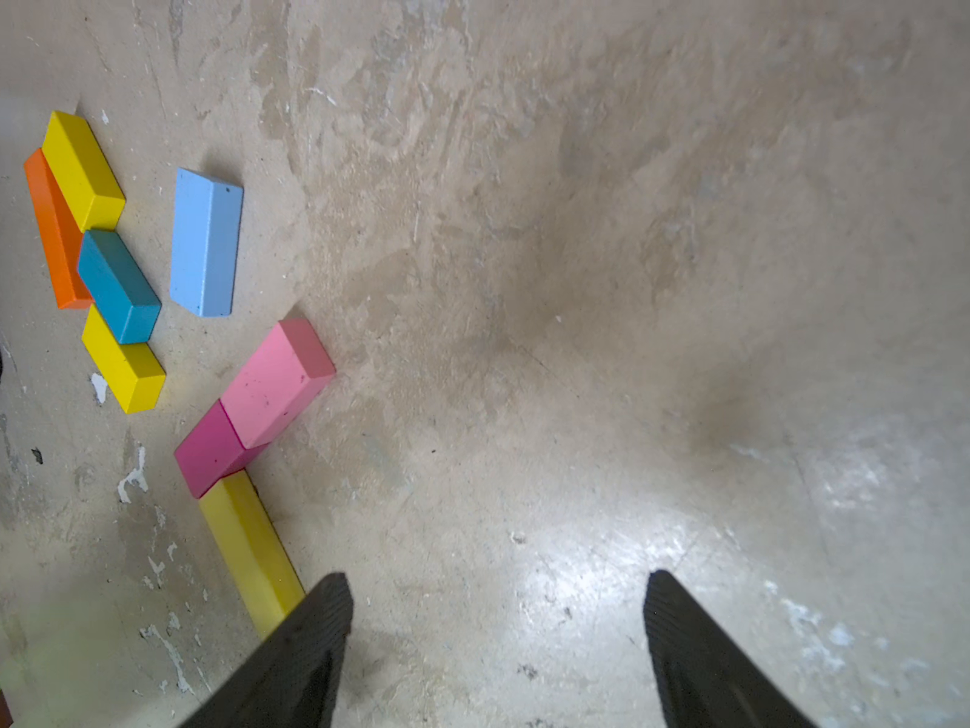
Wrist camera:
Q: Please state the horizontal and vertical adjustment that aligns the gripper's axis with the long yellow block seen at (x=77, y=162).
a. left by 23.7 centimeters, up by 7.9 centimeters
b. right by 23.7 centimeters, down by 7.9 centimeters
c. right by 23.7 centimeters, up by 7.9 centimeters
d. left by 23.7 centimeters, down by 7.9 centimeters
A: a
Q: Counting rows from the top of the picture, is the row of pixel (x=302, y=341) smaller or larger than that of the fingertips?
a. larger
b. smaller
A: b
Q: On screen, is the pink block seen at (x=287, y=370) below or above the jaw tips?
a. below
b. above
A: b
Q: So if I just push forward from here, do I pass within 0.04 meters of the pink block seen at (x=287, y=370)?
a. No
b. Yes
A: a
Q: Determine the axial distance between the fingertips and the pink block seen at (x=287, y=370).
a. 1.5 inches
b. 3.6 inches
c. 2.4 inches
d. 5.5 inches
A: b
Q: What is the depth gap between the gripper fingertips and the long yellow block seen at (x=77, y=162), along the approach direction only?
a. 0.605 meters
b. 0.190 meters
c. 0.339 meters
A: b
